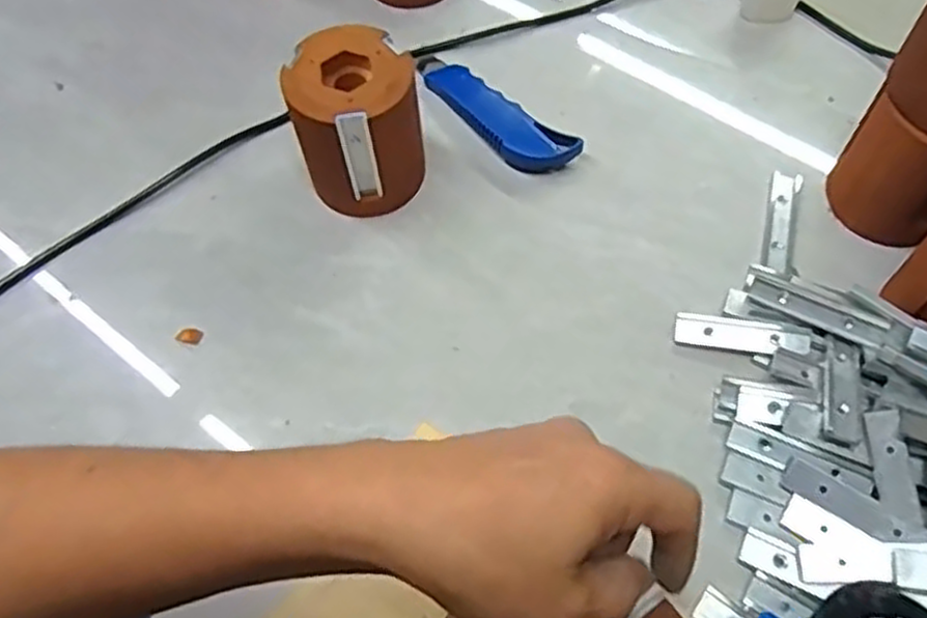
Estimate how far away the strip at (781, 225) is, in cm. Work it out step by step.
Edge pixels: (785, 174), (776, 274)
Real size parallel to the image plane ≈ 6.8 cm
Size in the image = √((785 − 776)² + (274 − 174)²) = 100 px
Focal length ≈ 780 px
Distance = focal length × real size ÷ size in the image = 780 × 6.8 ÷ 100 = 53.0 cm
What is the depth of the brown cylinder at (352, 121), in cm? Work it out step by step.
Edge pixels: (352, 25), (352, 217)
Real size parallel to the image plane ≈ 12.5 cm
Size in the image = 217 − 25 = 192 px
Distance = focal length × real size ÷ size in the image = 780 × 12.5 ÷ 192 = 50.8 cm
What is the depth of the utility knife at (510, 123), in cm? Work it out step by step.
Edge pixels: (417, 64), (573, 160)
Real size parallel to the image plane ≈ 13.3 cm
Size in the image = √((573 − 417)² + (160 − 64)²) = 183 px
Distance = focal length × real size ÷ size in the image = 780 × 13.3 ÷ 183 = 56.7 cm
